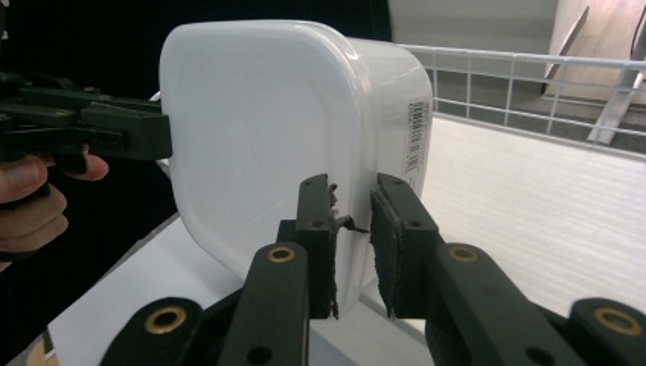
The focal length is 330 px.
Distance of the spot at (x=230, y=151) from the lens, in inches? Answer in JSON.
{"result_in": 7}
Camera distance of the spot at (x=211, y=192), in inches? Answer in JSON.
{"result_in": 7}
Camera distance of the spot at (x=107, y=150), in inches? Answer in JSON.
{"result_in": 6}
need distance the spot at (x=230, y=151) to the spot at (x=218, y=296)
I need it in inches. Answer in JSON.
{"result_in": 13}
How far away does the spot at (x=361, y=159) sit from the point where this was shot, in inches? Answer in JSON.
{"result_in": 4}
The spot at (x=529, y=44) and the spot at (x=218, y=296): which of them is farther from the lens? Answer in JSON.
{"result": "spot at (x=529, y=44)"}
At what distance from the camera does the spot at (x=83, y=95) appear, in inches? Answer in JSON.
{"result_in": 7}
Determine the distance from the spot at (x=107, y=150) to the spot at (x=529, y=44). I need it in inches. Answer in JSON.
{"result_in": 66}
